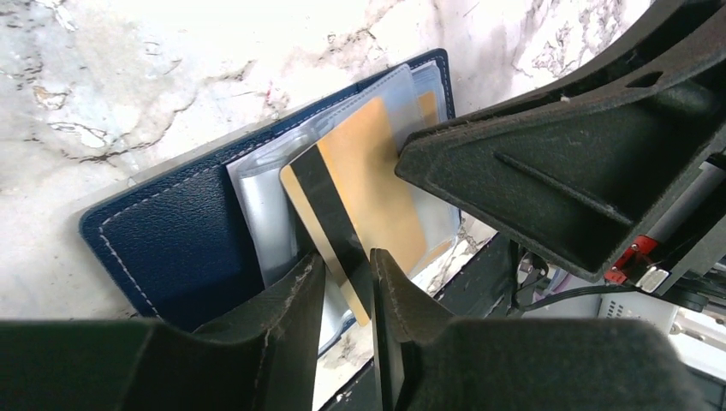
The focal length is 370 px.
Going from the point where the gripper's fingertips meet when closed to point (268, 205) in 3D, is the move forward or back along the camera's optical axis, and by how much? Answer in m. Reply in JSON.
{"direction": "back", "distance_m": 0.024}

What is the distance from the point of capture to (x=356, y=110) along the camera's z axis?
5.61 inches

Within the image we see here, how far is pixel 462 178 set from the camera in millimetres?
136

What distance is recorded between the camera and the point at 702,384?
217.1 centimetres

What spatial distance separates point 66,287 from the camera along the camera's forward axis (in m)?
0.094

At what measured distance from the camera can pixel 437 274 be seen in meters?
0.234

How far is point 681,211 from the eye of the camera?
12.0 cm

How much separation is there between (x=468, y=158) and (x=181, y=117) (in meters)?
0.094

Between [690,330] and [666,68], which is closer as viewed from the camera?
[666,68]

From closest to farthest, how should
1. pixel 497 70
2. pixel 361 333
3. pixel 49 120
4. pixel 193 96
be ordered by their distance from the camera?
pixel 49 120 < pixel 193 96 < pixel 361 333 < pixel 497 70

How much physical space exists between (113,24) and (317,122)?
6.4cm

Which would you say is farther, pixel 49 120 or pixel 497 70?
pixel 497 70

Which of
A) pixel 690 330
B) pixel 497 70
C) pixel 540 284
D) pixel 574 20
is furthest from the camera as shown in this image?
pixel 690 330

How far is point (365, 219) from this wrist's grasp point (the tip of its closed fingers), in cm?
1.8

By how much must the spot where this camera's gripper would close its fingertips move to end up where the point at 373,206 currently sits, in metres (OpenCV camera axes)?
(0.010, -0.020, 0.010)

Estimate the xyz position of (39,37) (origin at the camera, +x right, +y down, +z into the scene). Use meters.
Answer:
(-0.071, -0.037, 0.079)

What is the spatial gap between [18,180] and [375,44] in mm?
121

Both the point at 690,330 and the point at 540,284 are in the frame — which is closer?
the point at 540,284

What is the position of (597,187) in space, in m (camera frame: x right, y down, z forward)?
(0.080, -0.008, 0.128)

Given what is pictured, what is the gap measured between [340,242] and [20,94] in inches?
4.04

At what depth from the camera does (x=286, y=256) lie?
13.6 cm

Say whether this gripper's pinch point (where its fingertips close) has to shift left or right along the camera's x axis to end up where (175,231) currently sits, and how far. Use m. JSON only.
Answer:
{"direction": "left", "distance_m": 0.049}

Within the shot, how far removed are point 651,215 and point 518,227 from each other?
0.132 ft

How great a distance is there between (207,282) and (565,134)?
128 millimetres

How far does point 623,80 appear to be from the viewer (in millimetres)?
117

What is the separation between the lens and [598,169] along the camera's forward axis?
0.126 meters

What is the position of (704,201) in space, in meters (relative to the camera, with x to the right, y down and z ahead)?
(0.108, -0.003, 0.118)
